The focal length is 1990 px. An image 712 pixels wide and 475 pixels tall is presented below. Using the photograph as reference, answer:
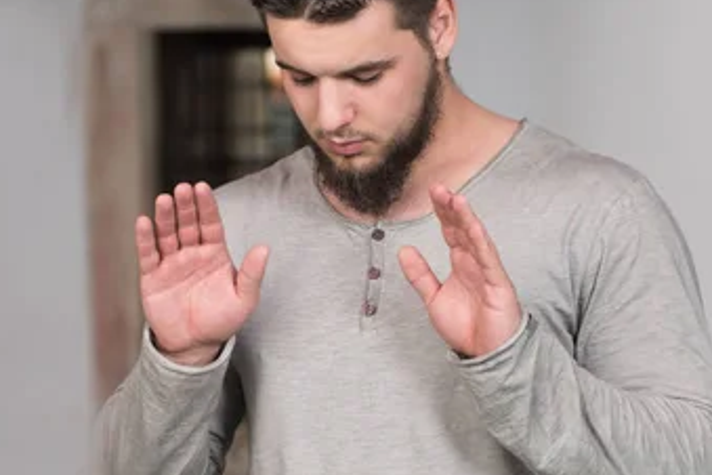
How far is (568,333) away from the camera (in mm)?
2115

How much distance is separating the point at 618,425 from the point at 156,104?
6813 millimetres

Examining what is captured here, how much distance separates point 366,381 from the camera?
2113mm

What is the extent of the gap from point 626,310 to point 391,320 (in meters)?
0.26

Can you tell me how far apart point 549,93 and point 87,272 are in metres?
2.22

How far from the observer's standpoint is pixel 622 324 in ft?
6.73

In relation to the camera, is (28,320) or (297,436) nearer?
(297,436)

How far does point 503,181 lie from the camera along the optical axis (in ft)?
7.04

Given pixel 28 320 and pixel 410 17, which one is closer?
pixel 410 17

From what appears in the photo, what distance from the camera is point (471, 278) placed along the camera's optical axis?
1.91 m

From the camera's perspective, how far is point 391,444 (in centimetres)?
209

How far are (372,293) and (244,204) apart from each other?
0.23 meters

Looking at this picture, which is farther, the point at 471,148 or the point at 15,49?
the point at 15,49

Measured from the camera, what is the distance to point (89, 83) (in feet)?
28.0

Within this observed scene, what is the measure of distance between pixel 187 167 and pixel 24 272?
0.85 metres

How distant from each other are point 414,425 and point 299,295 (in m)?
0.21

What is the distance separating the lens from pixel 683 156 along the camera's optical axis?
24.6ft

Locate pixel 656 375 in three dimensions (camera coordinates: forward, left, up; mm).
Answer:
(2022, -302, -139)

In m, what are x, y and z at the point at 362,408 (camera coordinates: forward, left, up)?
(2.11, -0.01, -0.18)

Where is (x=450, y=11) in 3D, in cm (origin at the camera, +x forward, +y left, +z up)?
(217, -10, 24)

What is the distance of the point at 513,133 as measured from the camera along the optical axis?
2.22 meters
